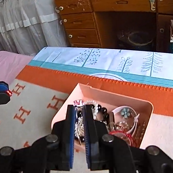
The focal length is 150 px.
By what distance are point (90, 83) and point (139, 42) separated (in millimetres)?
978

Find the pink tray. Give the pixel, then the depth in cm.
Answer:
(147, 108), 27.6 cm

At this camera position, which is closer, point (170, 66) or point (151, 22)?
point (170, 66)

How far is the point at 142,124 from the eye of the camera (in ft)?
0.920

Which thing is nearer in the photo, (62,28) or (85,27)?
(85,27)

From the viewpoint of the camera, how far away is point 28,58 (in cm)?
83.2

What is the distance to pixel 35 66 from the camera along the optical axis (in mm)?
532

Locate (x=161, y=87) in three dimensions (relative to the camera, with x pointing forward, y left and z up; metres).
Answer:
(0.335, -0.184, -0.006)

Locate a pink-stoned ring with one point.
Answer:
(78, 102)

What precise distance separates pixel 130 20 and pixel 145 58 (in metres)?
1.064

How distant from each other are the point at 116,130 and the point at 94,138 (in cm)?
19.6

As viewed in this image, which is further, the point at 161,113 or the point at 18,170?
the point at 161,113

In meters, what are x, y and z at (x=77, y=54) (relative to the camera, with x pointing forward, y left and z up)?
(0.517, 0.030, 0.111)

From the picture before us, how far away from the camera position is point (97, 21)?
3.738ft

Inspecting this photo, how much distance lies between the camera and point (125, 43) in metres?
1.248

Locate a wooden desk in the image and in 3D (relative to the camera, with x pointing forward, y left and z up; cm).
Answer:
(126,0), at (87.3, -28.8, 58.4)

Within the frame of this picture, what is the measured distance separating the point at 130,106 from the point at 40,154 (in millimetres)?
262

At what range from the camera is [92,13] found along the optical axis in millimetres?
1077

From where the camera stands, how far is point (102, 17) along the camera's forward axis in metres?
1.172

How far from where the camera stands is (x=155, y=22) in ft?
3.723
